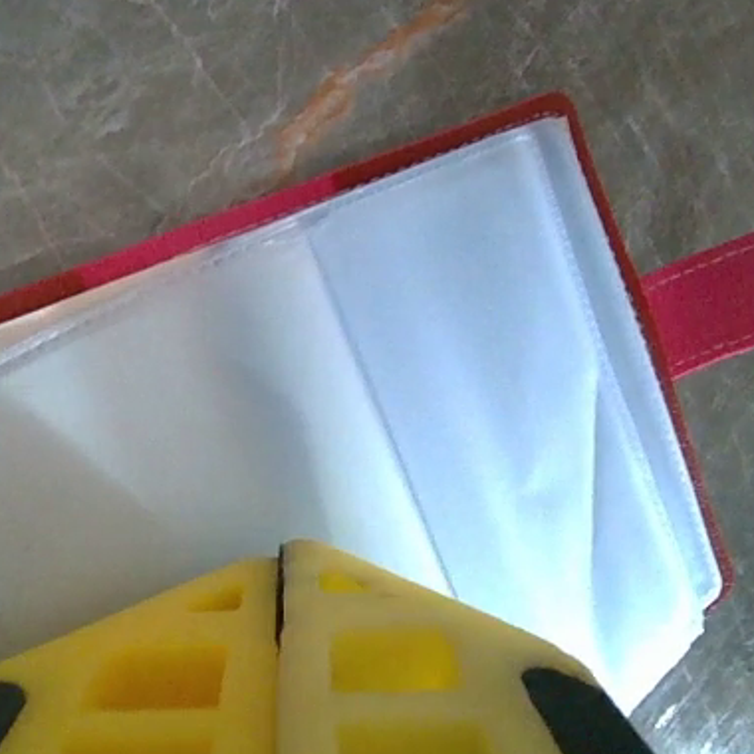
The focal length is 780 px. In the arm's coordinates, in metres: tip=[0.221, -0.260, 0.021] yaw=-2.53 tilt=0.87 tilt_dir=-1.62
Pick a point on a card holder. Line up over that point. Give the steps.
Card holder: pixel (491, 356)
Going straight down, the gripper lands at: (245, 575)
Offset right in the image ≈ 0.041 m
Offset up in the image ≈ 0.030 m
Image right, in the arm's axes = (cos(yaw), sin(yaw)) = (cos(-2.53), sin(-2.53)) = (-0.819, -0.574)
Image up, in the arm's axes = (-sin(yaw), cos(yaw)) = (0.574, -0.819)
Move = offset right × image right + offset up × image up = 0.041 × (-0.819, -0.574) + 0.030 × (0.574, -0.819) = (-0.016, -0.048) m
New position = tip + move = (0.221, -0.260) + (-0.016, -0.048) = (0.205, -0.308) m
Distance to move = √((-0.016)² + (-0.048)²) = 0.051 m
Lined up before the move (within 0.02 m)? 0.051 ≥ 0.02, so no
